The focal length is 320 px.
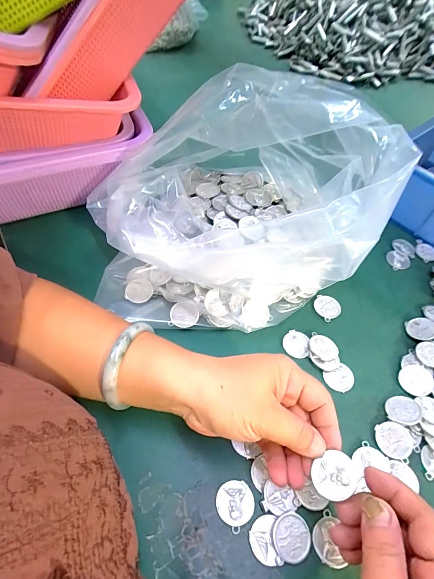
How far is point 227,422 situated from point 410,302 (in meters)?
0.289

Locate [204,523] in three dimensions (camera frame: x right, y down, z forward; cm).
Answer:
(-0.9, 17.6, 24.4)

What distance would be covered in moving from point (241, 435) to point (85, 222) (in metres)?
0.321

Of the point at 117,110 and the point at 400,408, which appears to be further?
the point at 117,110

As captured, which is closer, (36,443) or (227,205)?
(36,443)

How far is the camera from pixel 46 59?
0.297 m

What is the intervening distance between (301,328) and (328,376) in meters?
0.056

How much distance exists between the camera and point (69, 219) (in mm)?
415

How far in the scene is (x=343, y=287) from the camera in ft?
1.262

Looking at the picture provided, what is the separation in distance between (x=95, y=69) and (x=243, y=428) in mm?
358

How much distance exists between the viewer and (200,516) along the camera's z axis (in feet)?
0.808

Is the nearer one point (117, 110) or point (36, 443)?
point (36, 443)

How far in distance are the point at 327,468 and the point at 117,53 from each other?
0.410m

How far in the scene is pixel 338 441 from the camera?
225 mm

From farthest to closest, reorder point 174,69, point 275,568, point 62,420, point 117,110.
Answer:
point 174,69, point 117,110, point 275,568, point 62,420

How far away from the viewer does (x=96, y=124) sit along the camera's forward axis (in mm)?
342

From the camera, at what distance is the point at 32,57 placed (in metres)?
0.260

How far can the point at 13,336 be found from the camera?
0.237 m

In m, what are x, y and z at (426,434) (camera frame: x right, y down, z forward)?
(0.186, 0.129, 0.289)

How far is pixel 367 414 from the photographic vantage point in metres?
0.302

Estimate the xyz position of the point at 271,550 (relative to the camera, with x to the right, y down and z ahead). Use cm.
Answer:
(3.9, 19.0, 23.6)

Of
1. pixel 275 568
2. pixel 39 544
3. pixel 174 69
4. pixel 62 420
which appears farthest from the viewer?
pixel 174 69
